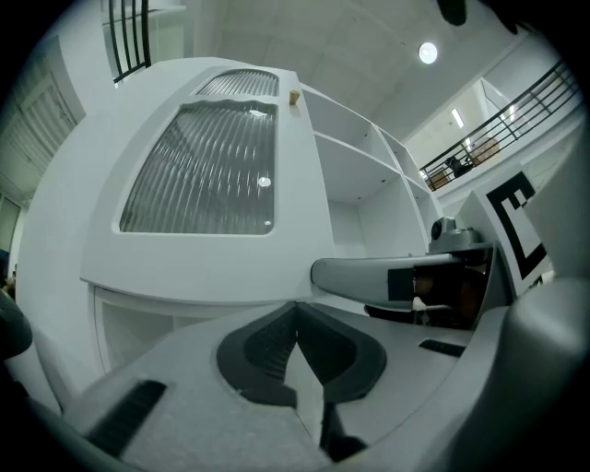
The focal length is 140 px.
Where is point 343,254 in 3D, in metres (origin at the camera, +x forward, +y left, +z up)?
(0.499, -0.178, -0.079)

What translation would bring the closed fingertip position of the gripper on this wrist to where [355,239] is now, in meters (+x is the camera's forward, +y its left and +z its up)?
(0.433, -0.237, 0.031)

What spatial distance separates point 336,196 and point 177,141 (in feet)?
1.694

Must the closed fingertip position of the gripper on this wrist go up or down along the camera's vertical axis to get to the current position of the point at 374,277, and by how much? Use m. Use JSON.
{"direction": "up", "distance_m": 0.028}

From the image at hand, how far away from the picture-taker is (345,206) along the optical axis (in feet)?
1.895

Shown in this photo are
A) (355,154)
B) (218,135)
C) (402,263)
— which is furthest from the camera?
(355,154)

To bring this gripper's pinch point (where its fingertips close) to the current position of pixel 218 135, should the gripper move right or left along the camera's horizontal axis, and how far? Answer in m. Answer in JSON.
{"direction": "left", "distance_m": 0.114}

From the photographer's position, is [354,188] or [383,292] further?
[354,188]

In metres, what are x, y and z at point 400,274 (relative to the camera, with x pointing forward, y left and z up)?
(0.064, -0.058, -0.022)

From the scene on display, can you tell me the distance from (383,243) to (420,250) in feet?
0.470

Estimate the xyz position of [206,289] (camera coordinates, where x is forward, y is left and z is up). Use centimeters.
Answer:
(11.1, 8.2, -5.2)

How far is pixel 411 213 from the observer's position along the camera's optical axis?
1.208ft

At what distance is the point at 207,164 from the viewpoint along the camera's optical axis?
0.145 meters

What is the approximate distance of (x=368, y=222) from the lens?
53.8 cm

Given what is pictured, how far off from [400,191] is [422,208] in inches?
11.04

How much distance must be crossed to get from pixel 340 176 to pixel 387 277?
42.0 centimetres

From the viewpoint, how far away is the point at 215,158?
5.83 inches

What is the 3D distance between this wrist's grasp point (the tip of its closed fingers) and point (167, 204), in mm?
179

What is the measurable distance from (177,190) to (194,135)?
9.1cm

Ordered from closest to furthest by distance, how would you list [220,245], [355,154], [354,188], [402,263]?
[402,263], [220,245], [355,154], [354,188]

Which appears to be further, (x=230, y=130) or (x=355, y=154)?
(x=355, y=154)

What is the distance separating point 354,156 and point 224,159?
335 mm

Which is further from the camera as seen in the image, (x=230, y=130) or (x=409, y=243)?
(x=409, y=243)

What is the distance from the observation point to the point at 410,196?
1.220 feet

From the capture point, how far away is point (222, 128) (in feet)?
0.521

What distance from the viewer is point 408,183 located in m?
0.438

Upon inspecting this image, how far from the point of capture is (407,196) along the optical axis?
38.0 cm
